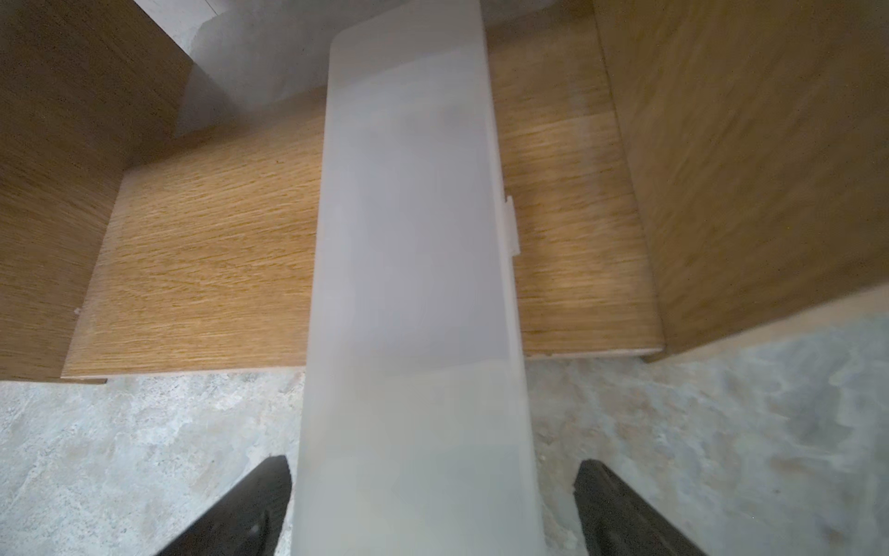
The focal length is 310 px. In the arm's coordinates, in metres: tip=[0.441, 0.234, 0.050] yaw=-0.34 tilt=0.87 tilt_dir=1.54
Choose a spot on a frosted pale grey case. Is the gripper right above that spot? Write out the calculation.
Frosted pale grey case: at (413, 242)
Where the gripper would land: (446, 463)
Error right in the image: about -0.003 m
Error up in the image: about 0.067 m
Image right, in the arm's axes = (cos(yaw), sin(yaw)) = (cos(-0.34), sin(-0.34)) = (0.943, -0.333)
Image up, in the arm's axes = (-sin(yaw), cos(yaw)) = (0.333, 0.943)
Move = error right * image right + error up * image up = -0.003 * (0.943, -0.333) + 0.067 * (0.333, 0.943) = (0.019, 0.064) m
Target = tip + move = (0.441, 0.234) + (0.019, 0.064) = (0.460, 0.298) m
Length of the move = sqrt(0.019^2 + 0.064^2) = 0.067 m
Lined up (within 0.02 m)? 0.067 >= 0.02, so no
